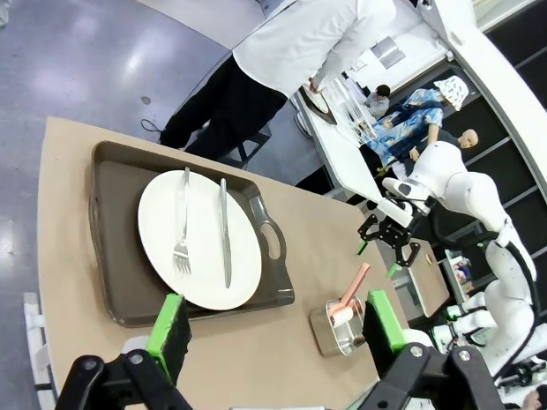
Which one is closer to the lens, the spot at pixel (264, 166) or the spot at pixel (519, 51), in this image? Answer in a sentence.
Checking the spot at pixel (264, 166) against the spot at pixel (519, 51), the one with less depth is the spot at pixel (264, 166).

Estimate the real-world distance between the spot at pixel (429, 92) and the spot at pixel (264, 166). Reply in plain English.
Straight-line distance, the spot at pixel (429, 92) to the spot at pixel (264, 166): 1.34 metres.

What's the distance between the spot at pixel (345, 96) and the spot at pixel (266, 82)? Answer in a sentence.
A straight line from the spot at pixel (345, 96) to the spot at pixel (266, 82) would be 1.04 metres long.

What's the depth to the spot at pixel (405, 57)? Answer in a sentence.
The camera sees the spot at pixel (405, 57) at a depth of 4.31 metres.

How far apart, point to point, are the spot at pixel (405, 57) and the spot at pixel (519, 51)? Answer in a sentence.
Measured in 3D, the distance from the spot at pixel (405, 57) to the spot at pixel (519, 51) is 1.82 metres.

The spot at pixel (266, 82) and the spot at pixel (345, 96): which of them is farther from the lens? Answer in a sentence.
Of the two, the spot at pixel (266, 82) and the spot at pixel (345, 96), the farther is the spot at pixel (345, 96).

